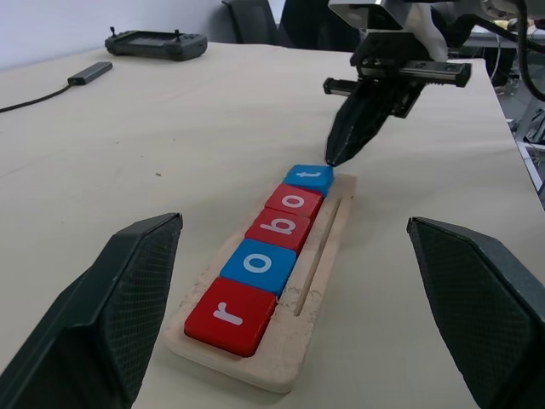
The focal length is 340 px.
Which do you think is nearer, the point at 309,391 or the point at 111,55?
the point at 309,391

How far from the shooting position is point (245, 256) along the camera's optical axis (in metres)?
0.17

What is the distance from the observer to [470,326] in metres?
0.07

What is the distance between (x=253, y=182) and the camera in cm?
24.6

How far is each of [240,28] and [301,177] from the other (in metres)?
0.83

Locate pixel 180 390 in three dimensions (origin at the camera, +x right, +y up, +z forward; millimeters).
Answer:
(-35, -70, 127)

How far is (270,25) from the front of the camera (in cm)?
97.1

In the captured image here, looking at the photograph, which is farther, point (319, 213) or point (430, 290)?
point (319, 213)

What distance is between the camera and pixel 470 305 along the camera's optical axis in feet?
0.23

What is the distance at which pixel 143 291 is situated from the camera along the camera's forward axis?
2.84 inches

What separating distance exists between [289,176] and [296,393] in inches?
5.48

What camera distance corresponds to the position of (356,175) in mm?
257

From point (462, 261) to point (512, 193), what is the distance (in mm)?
217

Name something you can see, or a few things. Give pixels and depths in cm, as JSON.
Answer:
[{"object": "wooden tray", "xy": [317, 274], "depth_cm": 16.7}]

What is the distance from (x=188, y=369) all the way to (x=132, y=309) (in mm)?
81

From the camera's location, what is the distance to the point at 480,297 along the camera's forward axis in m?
0.07

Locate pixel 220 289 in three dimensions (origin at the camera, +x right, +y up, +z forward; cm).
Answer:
(-2.3, -3.7, 14.8)
